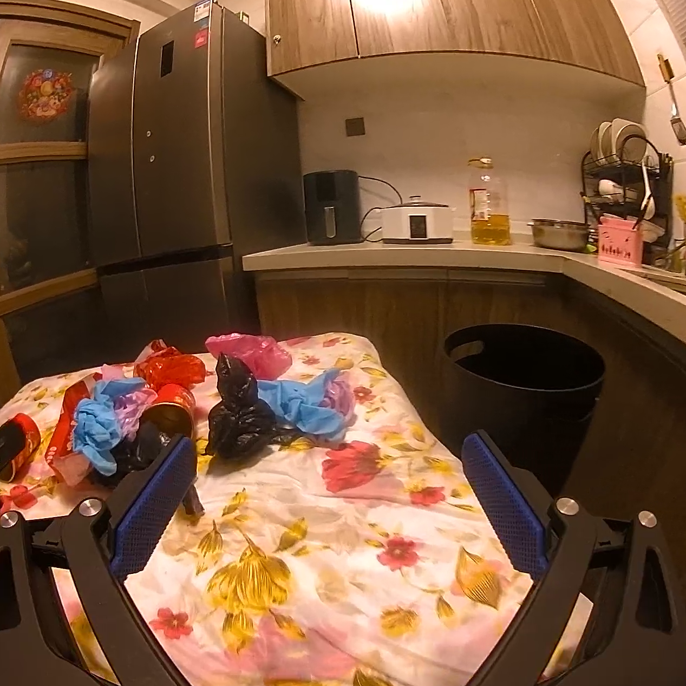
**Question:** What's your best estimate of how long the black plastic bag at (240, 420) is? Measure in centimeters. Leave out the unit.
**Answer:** 9.2

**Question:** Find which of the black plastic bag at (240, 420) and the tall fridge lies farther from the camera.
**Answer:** tall fridge

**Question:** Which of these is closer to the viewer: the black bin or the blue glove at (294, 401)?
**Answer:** black bin

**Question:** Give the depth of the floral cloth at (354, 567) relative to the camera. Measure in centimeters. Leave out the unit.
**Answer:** 20.9

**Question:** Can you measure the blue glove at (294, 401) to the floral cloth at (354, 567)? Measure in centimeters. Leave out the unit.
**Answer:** 19.5

